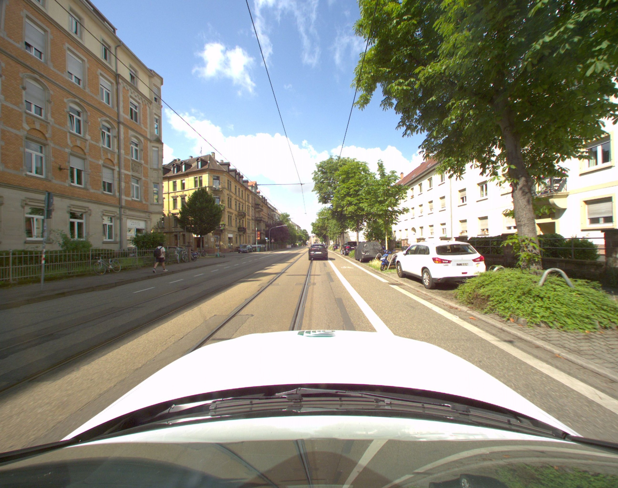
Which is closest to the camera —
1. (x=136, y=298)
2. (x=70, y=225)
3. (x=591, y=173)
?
(x=136, y=298)

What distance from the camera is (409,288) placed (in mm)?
8173

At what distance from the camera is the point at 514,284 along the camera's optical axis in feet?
15.9

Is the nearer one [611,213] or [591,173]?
[611,213]

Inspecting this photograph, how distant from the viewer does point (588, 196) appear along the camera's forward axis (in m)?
12.3

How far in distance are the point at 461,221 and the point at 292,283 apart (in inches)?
850

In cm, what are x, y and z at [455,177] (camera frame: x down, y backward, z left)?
(-227, -821, -507)

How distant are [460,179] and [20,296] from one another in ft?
49.5

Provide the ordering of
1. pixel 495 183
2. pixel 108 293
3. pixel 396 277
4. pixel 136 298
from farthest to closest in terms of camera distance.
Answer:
pixel 396 277, pixel 108 293, pixel 136 298, pixel 495 183

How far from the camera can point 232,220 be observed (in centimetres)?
4832

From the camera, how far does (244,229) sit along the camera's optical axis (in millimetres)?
53083

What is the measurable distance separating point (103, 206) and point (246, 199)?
40.1 metres

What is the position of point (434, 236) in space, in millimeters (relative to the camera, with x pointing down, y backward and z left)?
(-751, -28307, -14838)

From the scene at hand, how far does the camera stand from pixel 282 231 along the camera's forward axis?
7213cm

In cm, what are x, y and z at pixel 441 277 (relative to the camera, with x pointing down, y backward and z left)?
(109, -741, -411)

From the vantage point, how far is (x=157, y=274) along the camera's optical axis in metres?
12.9

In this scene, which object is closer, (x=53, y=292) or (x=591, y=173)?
(x=53, y=292)

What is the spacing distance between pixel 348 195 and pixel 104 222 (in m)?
22.5

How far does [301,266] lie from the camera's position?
50.7ft

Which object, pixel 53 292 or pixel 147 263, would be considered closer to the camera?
pixel 53 292

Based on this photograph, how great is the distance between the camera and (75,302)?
669 cm

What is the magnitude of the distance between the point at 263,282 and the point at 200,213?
76.4 ft

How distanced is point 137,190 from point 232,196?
2517cm
